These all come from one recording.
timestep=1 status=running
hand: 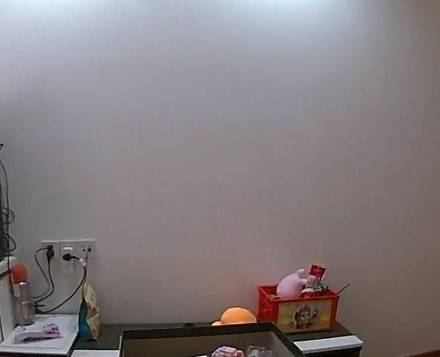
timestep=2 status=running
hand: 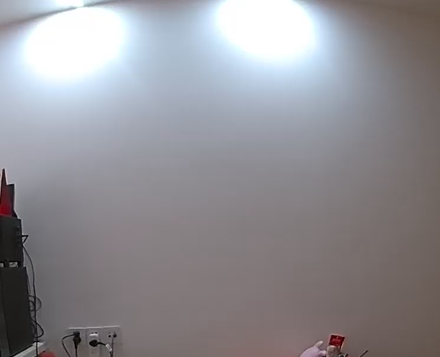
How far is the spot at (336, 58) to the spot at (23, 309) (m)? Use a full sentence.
Measured point to point, the spot at (336, 58) and the spot at (23, 309) are 2.06 metres apart.
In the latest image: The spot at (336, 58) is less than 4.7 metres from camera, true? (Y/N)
Y.
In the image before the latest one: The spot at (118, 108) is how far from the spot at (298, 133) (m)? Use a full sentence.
Measured point to point, the spot at (298, 133) and the spot at (118, 108) are 0.81 metres apart.
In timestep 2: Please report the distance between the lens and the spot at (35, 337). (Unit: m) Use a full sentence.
The distance between the camera and the spot at (35, 337) comes out to 1.36 metres.
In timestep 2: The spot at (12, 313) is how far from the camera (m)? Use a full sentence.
The z-distance from the camera to the spot at (12, 313) is 1.20 metres.
